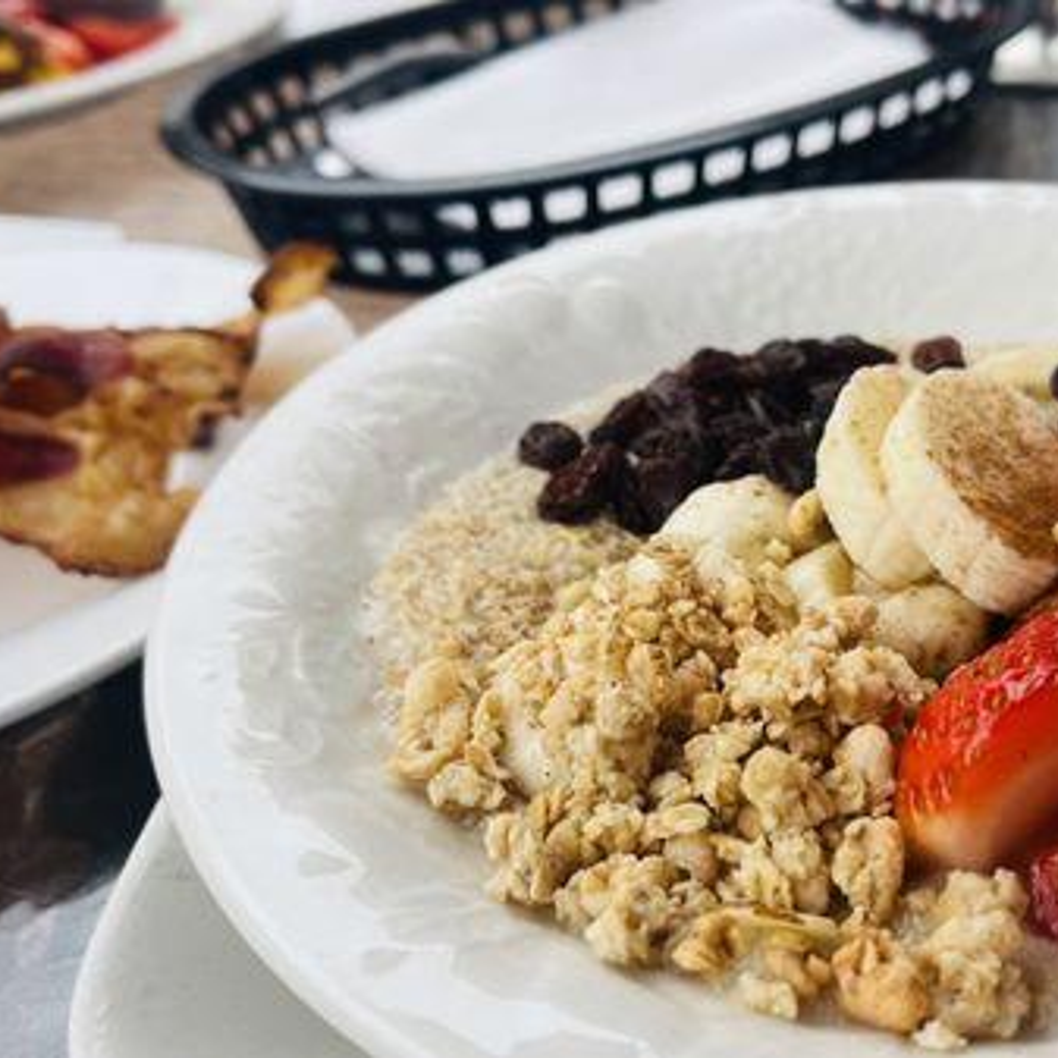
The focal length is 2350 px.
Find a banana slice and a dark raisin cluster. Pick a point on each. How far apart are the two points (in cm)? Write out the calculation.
Banana slice: pixel (984, 488), depth ≈ 28.4 cm
Dark raisin cluster: pixel (698, 431), depth ≈ 32.0 cm
Offset in the image plane ≈ 3.6 cm
Depth offset = 32.0 - 28.4 = 3.6 cm
Straight-line distance = √(offset in the image plane² + depth offset²) = √(3.6² + 3.6²) = 5.1 cm
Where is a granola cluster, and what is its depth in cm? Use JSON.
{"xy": [717, 795], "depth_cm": 25.6}
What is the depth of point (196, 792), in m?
0.26
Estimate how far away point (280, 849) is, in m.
0.25
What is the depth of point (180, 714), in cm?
27.1
